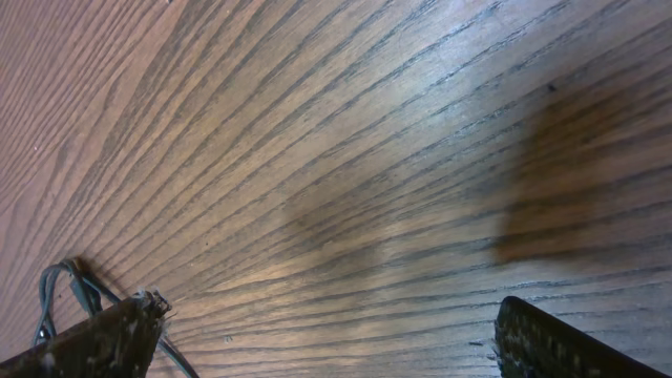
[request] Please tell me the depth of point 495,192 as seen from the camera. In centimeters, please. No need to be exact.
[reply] ~11 cm
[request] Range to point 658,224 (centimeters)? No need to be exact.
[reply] ~9 cm
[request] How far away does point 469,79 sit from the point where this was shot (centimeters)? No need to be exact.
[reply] ~10 cm
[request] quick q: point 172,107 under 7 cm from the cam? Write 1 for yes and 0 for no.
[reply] 0
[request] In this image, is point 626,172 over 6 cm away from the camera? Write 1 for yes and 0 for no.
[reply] 1
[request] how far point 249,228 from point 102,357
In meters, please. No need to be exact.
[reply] ~0.09 m
